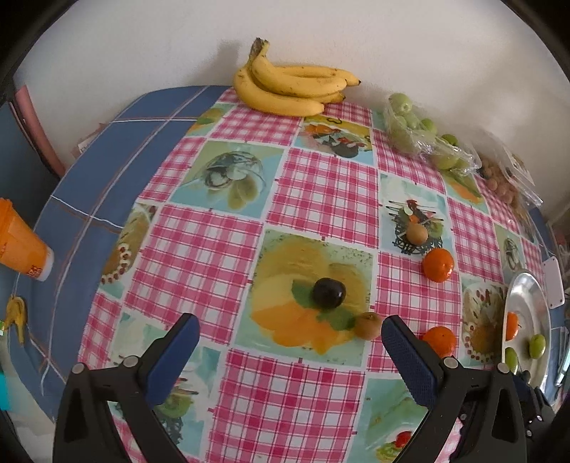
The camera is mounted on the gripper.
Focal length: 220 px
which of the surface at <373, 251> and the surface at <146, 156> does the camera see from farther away The surface at <146, 156>
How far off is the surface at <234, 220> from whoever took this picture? 221 millimeters
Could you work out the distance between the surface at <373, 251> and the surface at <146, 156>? 342 millimeters
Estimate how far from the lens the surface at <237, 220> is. 221 millimeters
